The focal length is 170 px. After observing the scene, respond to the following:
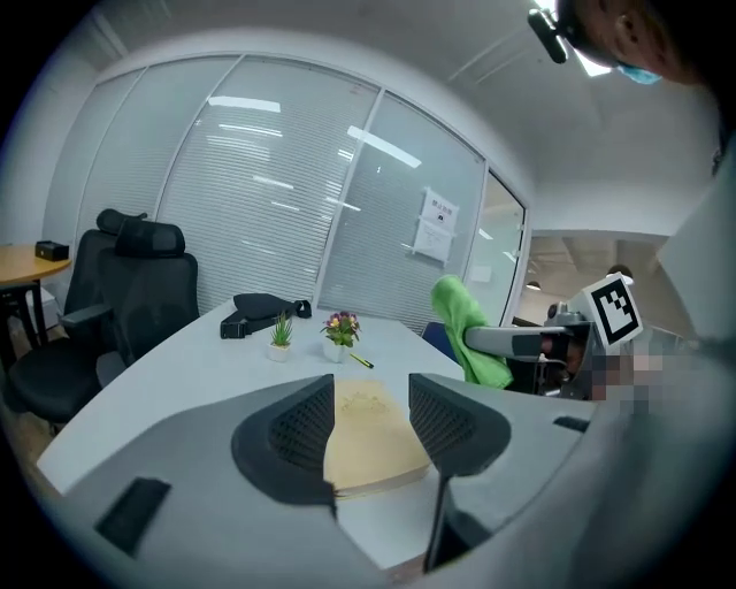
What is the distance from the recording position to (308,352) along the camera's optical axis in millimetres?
502

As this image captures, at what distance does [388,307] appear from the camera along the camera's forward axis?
1155 mm

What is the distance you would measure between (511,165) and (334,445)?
2593 mm

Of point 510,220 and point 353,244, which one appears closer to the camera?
point 353,244

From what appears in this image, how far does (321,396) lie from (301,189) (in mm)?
1032

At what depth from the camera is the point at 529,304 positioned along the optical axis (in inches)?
123.59

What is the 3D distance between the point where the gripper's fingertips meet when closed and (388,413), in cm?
24.1

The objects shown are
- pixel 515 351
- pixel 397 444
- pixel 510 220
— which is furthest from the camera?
pixel 510 220

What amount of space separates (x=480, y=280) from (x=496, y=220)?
2.200 ft

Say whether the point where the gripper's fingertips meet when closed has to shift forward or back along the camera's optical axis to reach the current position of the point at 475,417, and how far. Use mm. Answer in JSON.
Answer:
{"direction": "back", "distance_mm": 55}

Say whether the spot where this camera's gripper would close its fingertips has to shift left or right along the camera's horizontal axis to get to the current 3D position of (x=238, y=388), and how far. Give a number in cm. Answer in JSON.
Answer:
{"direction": "left", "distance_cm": 27.0}

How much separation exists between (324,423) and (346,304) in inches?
38.13

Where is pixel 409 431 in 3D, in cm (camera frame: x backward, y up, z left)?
(-24.7, -24.2, -6.8)

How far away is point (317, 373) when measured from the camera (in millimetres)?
414

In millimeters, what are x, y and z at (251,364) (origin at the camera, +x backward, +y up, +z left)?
(-355, -176, 289)

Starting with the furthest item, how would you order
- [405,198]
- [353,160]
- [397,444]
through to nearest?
[405,198] → [353,160] → [397,444]

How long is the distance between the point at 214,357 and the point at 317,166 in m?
1.013

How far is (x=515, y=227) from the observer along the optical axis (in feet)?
5.376

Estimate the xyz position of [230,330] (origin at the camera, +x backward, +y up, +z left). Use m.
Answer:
(-0.416, -0.113, 0.403)

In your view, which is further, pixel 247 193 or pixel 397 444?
pixel 247 193

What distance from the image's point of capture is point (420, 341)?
0.878 metres

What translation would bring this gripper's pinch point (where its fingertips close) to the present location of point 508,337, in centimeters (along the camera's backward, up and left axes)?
(-2.5, 1.0, -12.3)

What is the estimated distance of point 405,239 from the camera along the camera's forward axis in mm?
1107

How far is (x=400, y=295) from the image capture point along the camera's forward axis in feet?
3.836

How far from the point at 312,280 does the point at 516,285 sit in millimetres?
2162

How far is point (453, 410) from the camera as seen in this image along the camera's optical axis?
0.068 metres

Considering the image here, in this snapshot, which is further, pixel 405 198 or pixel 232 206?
pixel 405 198
